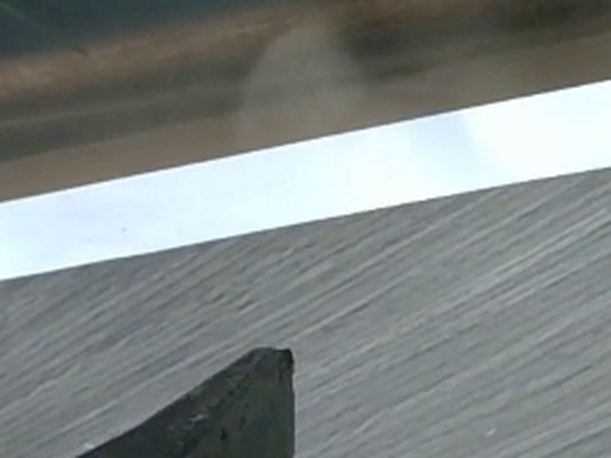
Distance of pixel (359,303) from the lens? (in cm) 22.4 centimetres
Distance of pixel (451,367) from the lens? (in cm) 22.8 centimetres
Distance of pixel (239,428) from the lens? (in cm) 11.9 centimetres
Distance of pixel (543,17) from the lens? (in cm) 17.9 centimetres
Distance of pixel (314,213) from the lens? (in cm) 20.8 centimetres
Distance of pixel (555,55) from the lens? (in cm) 18.1 centimetres
